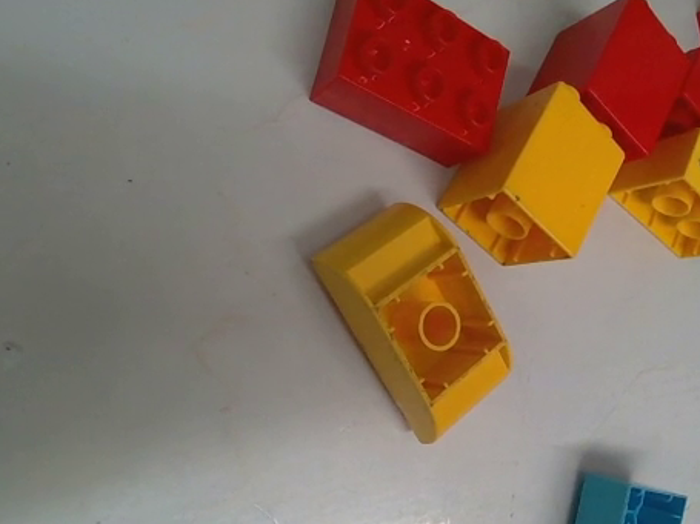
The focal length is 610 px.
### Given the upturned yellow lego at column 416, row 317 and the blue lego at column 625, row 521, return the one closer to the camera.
the upturned yellow lego

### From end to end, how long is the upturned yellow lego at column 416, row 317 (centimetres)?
~5.9 cm

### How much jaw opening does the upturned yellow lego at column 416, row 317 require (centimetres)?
~3.7 cm

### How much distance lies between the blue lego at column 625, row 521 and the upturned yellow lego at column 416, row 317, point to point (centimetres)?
~11.3 cm

